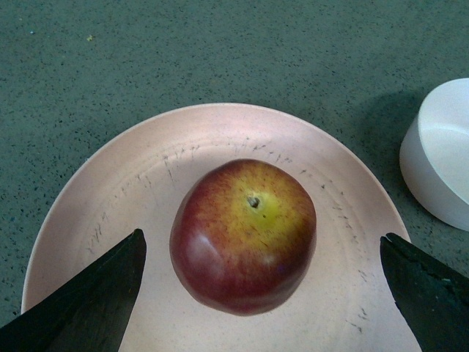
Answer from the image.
For a robot that picked up the apple, which way would it carry it to reach the bowl located at <435, 135>, left or right in the frame? Answer: right
Thinking about the bowl located at <435, 135>, would the apple need to go farther away from the camera or closer to the camera to end up in the same spot? Answer: farther
To land on the apple, should the bowl located at <435, 135> move up or down on screen? Answer: down
